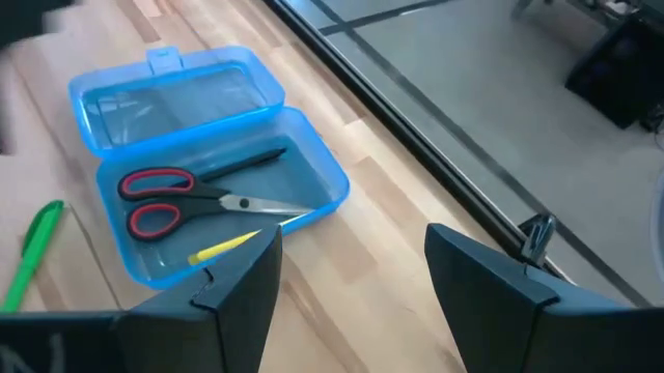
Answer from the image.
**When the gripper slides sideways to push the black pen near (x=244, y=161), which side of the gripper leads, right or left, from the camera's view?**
left

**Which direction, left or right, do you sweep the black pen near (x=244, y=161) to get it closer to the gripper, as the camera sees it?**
right

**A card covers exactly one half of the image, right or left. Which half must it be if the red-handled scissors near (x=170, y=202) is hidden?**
left

